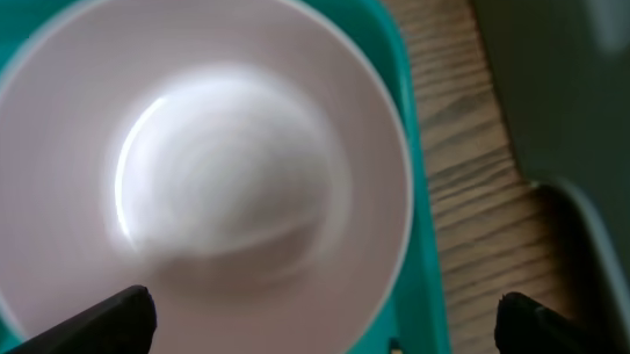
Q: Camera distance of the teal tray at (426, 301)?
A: Depth: 13.9 cm.
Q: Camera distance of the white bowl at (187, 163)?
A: Depth: 14.9 cm.
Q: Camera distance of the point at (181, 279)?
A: Depth: 14.8 cm.
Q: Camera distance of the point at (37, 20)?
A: Depth: 14.6 cm.
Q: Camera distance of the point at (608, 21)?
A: Depth: 9.7 cm.
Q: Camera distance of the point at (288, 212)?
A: Depth: 14.9 cm.
